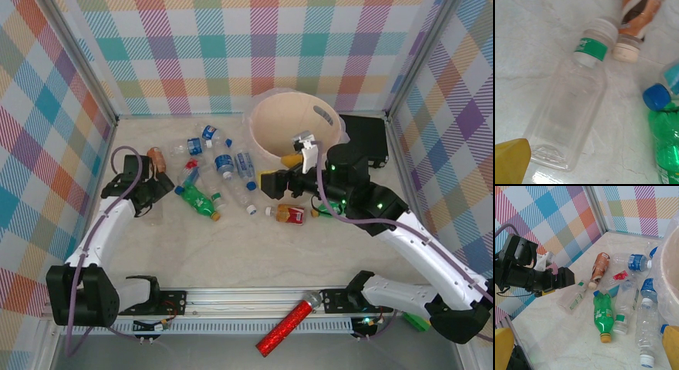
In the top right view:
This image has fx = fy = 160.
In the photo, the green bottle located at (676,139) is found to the right of the gripper.
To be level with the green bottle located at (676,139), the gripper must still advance 7.1 cm.
